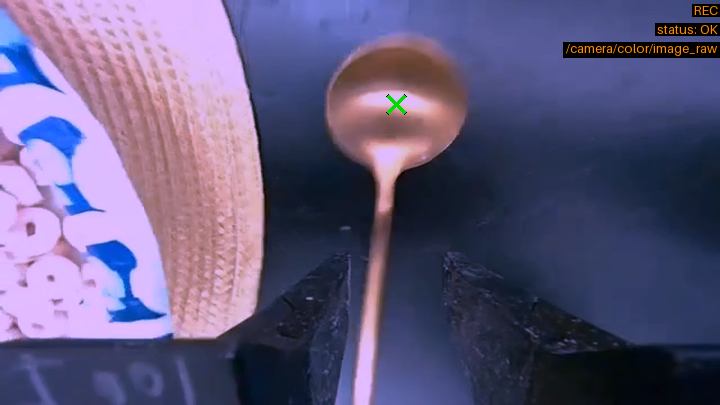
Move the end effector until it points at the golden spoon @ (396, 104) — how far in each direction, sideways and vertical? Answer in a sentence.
You point straight at the golden spoon @ (396, 104) after moving 0.1 inches to the left and 1.8 inches up.
